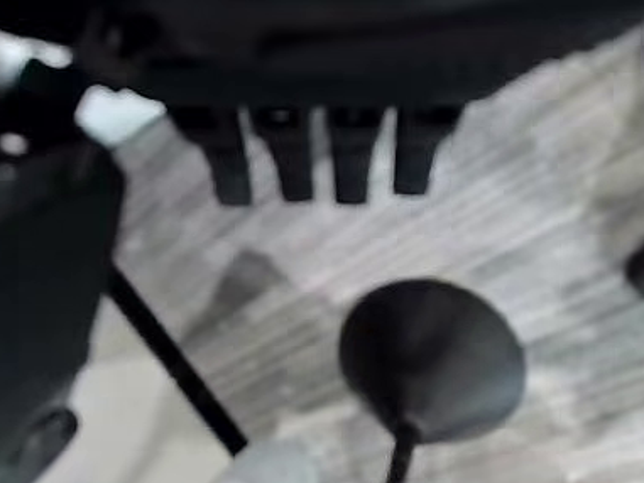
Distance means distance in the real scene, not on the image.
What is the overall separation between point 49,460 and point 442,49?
155 mm

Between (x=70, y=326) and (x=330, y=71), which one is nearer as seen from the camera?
(x=330, y=71)

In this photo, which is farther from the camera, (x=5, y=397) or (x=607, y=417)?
(x=607, y=417)

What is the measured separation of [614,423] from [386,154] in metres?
0.436

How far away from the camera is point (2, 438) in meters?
0.135

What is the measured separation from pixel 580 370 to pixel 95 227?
25.17 inches

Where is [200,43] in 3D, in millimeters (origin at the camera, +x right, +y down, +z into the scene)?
(-17, -28, 72)

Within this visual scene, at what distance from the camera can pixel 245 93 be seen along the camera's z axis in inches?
3.20

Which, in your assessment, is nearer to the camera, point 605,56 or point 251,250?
point 605,56

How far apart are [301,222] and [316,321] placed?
0.147m

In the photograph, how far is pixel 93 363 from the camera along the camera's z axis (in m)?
0.704

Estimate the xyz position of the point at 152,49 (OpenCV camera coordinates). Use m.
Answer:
(-0.027, -0.031, 0.082)

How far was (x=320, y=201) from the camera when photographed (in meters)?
0.656

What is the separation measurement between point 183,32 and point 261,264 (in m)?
0.651

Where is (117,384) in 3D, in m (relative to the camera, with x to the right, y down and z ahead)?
(-0.279, 0.194, 0.717)

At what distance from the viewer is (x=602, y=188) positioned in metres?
0.542

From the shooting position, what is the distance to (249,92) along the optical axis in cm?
8.1

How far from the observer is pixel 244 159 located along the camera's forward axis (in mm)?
154

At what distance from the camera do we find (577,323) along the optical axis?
23.78 inches

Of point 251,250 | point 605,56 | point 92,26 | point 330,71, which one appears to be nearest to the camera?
point 330,71

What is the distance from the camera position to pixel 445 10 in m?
0.069

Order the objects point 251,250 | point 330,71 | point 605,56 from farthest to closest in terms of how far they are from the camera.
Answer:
point 251,250, point 605,56, point 330,71

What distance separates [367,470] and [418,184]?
0.737 m
